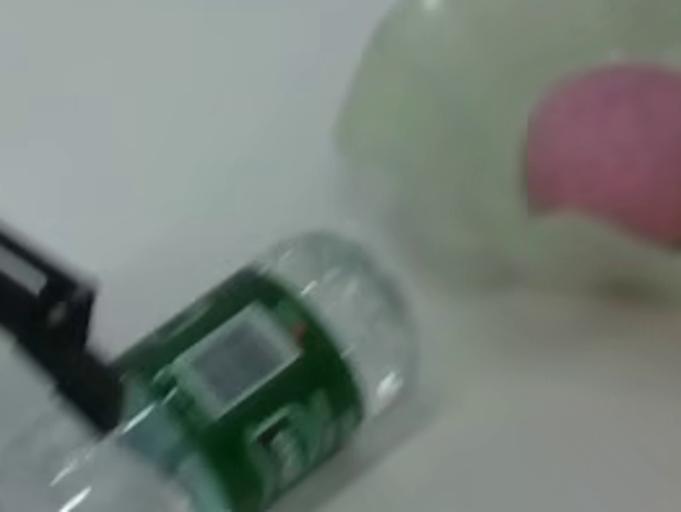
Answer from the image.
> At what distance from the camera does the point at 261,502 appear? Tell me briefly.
The camera is 45.1 cm from the point at 261,502.
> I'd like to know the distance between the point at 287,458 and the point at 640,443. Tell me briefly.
That's roughly 10.0 cm.
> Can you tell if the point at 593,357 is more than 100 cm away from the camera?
no
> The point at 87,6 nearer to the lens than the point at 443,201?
no
